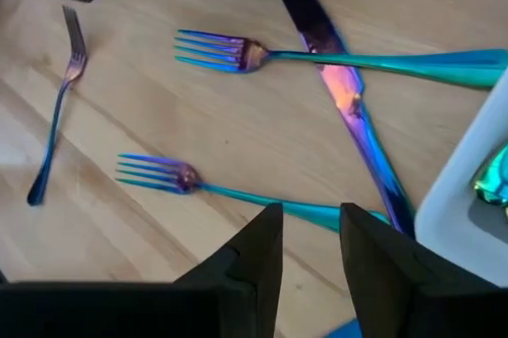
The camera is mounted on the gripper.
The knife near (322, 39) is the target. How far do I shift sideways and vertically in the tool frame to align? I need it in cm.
Right: 1.3 cm / up: 5.2 cm
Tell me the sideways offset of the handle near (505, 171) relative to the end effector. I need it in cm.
Right: 8.7 cm
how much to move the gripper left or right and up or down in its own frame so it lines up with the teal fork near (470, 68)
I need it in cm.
Right: 8.2 cm / up: 4.0 cm
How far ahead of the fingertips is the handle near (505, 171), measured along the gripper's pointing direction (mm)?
36 mm
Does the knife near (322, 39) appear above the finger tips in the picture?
Yes
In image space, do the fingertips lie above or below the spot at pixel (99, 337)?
Above
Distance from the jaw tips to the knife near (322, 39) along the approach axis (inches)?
4.5 in
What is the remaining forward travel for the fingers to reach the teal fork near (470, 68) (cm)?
7.0 cm
